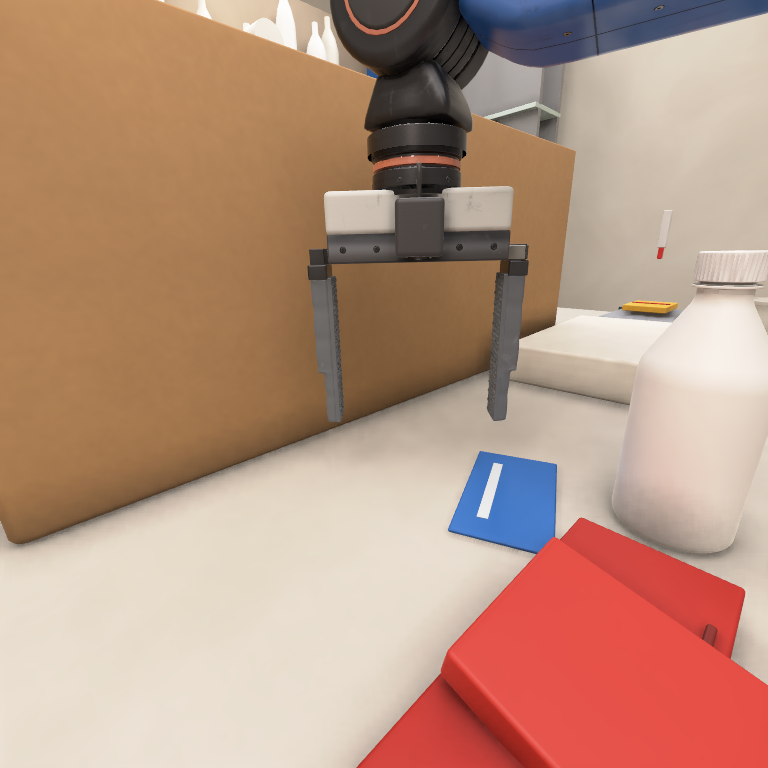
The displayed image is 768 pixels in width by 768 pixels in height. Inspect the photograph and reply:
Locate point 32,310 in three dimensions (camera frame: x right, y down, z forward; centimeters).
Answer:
(-21.6, -4.5, 24.1)

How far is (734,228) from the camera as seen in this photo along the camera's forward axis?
1518 millimetres

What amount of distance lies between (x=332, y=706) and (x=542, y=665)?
9.0cm

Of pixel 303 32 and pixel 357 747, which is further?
pixel 303 32

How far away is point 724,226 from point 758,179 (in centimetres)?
17.1

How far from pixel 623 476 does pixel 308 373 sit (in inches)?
10.96

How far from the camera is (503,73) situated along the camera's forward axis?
1729 millimetres

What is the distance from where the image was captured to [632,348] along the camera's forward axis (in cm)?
52.0

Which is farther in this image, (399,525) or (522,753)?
(399,525)

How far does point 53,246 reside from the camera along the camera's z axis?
0.790 ft

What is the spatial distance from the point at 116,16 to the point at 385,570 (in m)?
0.374

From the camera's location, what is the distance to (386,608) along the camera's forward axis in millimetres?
212

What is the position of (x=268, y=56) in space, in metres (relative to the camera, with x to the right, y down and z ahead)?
(-0.089, -0.252, 0.300)

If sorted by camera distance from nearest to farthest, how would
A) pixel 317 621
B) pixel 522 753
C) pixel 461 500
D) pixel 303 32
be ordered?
pixel 522 753, pixel 317 621, pixel 461 500, pixel 303 32

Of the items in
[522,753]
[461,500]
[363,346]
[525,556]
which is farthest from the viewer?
[363,346]

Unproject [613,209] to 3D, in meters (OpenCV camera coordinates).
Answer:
(1.055, -0.802, 1.795)

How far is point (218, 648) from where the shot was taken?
193 mm

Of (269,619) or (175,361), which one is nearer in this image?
(269,619)

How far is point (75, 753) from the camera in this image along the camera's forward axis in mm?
153

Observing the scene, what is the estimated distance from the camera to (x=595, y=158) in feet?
5.905

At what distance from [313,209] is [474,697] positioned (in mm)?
358

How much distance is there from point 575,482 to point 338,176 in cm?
34.3

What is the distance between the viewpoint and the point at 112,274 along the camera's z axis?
264 mm
